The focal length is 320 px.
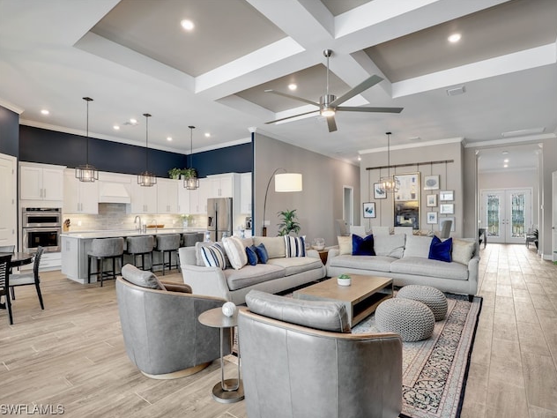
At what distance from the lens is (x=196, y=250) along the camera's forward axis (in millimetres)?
4174

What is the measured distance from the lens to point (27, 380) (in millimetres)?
2400

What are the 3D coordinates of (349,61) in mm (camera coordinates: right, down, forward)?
(876, -1823, 3910)

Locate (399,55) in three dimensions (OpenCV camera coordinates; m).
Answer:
(1.62, -2.06, 4.24)

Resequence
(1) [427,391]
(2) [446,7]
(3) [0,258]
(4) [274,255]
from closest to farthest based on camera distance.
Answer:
1. (1) [427,391]
2. (2) [446,7]
3. (3) [0,258]
4. (4) [274,255]

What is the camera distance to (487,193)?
13.9 m

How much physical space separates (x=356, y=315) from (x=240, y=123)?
469cm

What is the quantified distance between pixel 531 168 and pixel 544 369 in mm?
13443

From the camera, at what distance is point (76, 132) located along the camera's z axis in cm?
726

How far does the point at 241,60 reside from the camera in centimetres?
427

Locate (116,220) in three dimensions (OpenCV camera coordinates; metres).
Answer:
(-4.18, 0.29, 8.15)

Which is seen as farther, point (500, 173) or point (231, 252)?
point (500, 173)

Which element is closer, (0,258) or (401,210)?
(0,258)

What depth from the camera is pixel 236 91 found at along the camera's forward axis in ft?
15.7

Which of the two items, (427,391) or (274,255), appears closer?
(427,391)

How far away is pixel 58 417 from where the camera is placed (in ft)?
6.44

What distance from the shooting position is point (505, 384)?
2311 millimetres

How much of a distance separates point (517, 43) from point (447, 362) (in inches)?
155

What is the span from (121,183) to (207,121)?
3.13 metres

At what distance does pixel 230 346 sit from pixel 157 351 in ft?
1.87

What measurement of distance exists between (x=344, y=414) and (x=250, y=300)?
2.28ft

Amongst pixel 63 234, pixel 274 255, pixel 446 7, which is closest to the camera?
pixel 446 7

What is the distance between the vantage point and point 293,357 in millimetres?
1490
